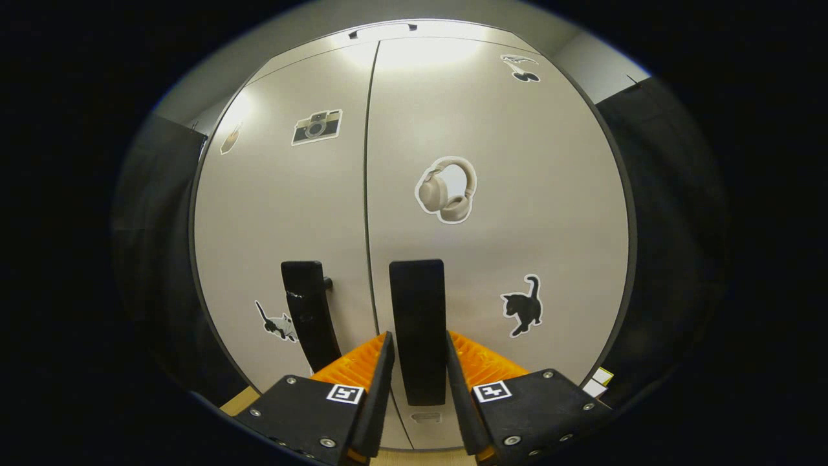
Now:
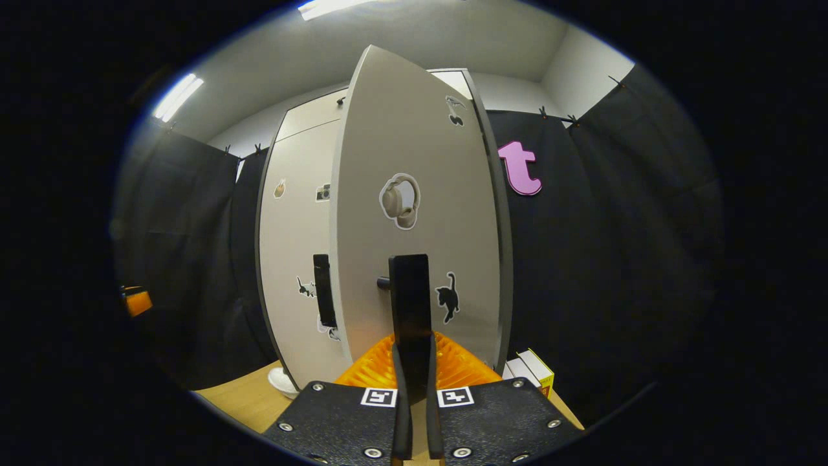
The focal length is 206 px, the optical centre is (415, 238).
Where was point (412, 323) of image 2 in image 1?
moved
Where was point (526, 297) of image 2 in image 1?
hidden
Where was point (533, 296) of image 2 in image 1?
hidden
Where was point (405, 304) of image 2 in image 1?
moved
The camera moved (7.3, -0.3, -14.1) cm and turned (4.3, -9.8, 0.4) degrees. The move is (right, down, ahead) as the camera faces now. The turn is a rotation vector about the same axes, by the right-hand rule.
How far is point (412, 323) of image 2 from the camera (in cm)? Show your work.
Match in image 1: it moved, so can't triangulate
Depth ≈ 13.8 cm
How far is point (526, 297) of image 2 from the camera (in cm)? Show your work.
Match in image 1: hidden, so can't triangulate
Depth ≈ 79.8 cm
